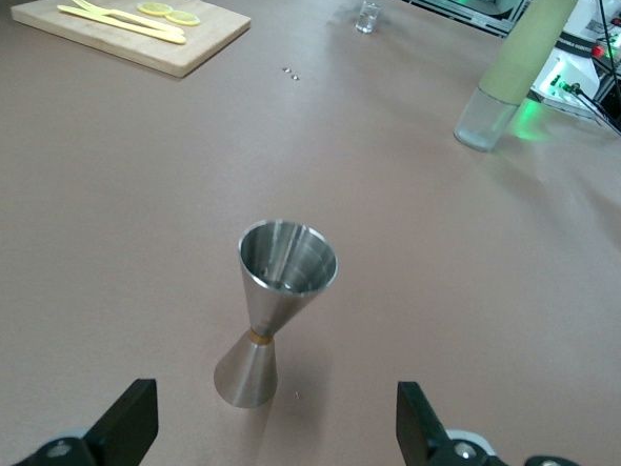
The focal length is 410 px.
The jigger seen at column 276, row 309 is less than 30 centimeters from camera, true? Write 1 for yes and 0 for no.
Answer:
1
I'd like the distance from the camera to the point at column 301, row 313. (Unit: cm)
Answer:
about 31.6 centimeters
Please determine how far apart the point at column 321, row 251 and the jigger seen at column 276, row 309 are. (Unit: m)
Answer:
about 0.037 meters
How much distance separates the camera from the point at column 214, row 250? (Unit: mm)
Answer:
about 338 millimeters
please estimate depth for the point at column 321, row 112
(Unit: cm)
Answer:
about 60.3 centimeters
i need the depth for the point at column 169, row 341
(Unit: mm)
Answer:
about 268 millimeters
